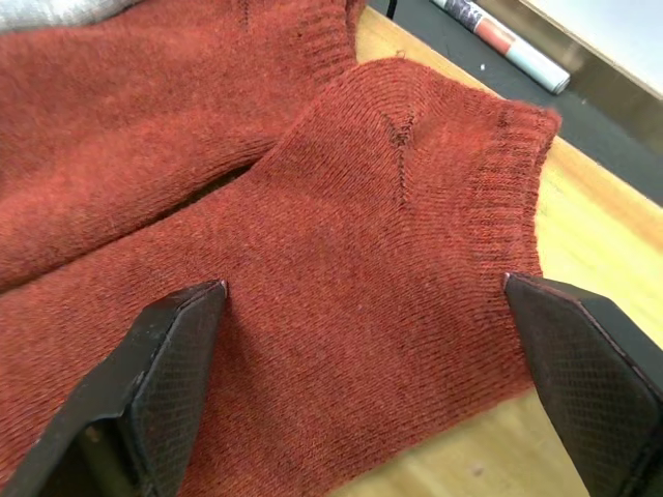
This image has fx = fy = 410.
> Work out whether pixel (627, 338) or pixel (211, 483) is the more distant one.
pixel (211, 483)
> How much distance separates the camera from pixel (167, 284), in mm? Roughly is fine.
approximately 102 millimetres
> Please identify which of pixel (526, 89) and pixel (114, 194) is nearest the camera.
pixel (114, 194)
> Estimate depth: pixel (444, 385). (Unit: mm) Roughly is fine.
approximately 99 millimetres
> From this vantage point, how far off is pixel (485, 130), in mm? Roughly is fine.
approximately 123 millimetres
> how far pixel (627, 338) from pixel (167, 284)
(Unit: mm) Roughly is fine.
approximately 97 millimetres
> Using depth, how far is pixel (444, 385) from pixel (114, 194), in mm? Roughly is fine.
approximately 99 millimetres
